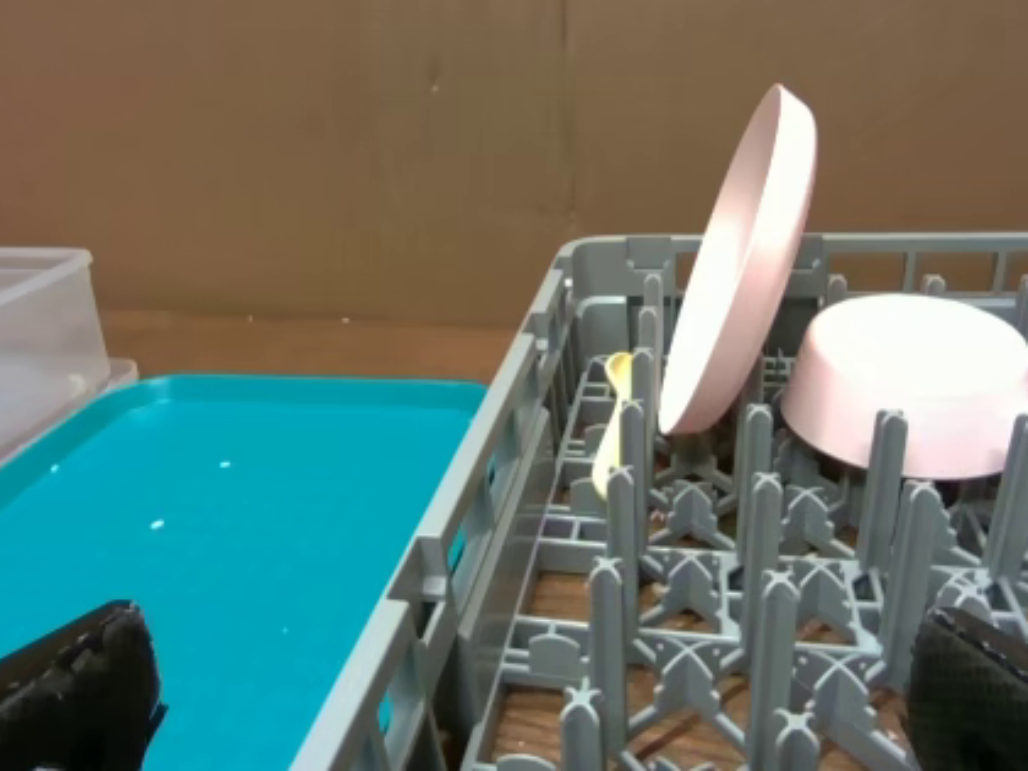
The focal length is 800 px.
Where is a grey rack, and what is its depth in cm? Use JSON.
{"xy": [767, 534], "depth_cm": 29.7}
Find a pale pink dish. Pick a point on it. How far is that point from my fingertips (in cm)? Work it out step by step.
Where the fingertips would meet: at (527, 648), depth ~ 9.5 cm
Pale pink dish: at (772, 211), depth ~ 33.0 cm
Forward = object depth - fingertip depth = 33.0 - 9.5 = 23.5 cm
Right of the fingertips ~ 10.2 cm
Down from the fingertips ~ -9.5 cm
Total distance = sqrt(forward**2 + right**2 + down**2) = sqrt(23.5**2 + 10.2**2 + (-9.5)**2) = 27.3 cm
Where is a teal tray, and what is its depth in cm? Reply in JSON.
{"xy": [219, 502], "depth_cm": 45.3}
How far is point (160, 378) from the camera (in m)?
0.576
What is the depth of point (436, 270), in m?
0.672
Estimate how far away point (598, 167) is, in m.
0.595
